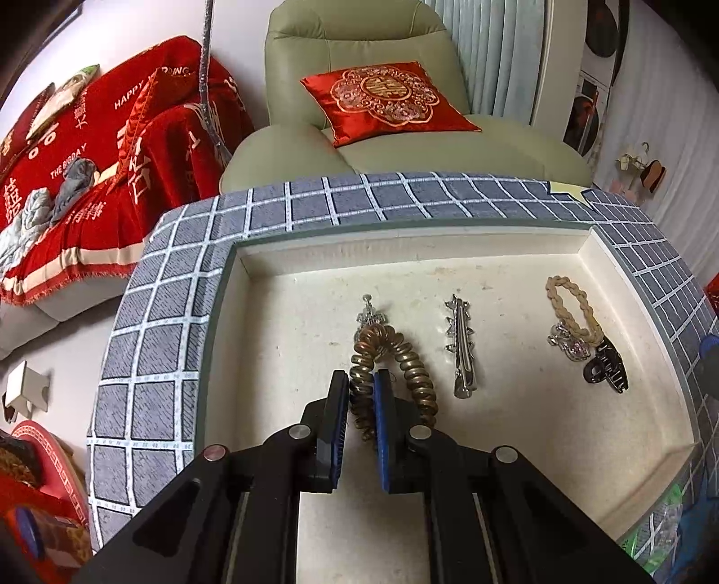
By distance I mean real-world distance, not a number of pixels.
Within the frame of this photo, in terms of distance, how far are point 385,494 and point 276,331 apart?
0.344ft

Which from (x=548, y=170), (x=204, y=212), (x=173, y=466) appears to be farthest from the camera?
(x=548, y=170)

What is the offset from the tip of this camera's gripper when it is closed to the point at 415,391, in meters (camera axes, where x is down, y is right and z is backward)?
(0.004, 0.024, 0.008)

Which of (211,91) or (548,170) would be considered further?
(211,91)

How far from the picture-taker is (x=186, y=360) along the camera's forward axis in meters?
0.145

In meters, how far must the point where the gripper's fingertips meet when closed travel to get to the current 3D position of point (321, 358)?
0.026

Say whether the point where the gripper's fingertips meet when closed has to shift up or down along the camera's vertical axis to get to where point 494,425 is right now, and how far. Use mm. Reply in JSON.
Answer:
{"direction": "down", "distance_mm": 24}

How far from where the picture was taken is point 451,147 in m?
0.540

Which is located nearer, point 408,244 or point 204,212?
point 408,244

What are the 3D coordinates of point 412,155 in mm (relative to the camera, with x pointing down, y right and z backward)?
(-322, 106, -518)

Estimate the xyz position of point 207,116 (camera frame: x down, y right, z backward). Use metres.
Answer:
(-0.447, -0.364, -0.459)

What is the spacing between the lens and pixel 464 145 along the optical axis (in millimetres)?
547

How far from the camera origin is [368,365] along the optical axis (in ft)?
0.398

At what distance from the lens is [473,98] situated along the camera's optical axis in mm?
864

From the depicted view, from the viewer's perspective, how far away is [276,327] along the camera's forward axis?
0.156 m

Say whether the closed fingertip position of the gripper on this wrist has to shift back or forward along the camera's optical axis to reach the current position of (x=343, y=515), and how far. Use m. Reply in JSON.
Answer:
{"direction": "back", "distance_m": 0.033}

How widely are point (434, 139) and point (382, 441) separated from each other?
26.93 inches

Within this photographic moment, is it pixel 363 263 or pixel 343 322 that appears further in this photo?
pixel 363 263

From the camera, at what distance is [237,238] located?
0.217 metres

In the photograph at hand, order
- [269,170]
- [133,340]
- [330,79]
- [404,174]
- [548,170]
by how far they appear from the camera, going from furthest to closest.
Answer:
[330,79], [548,170], [269,170], [404,174], [133,340]

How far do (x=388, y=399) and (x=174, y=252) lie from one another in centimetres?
22.5

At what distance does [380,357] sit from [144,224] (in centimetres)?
69.4

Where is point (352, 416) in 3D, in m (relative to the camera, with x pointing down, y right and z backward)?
(0.052, -0.005, -0.125)

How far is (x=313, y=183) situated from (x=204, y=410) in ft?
0.773

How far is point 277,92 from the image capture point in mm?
707

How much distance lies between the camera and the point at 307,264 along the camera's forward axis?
0.175 m

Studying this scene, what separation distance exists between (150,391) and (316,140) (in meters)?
0.609
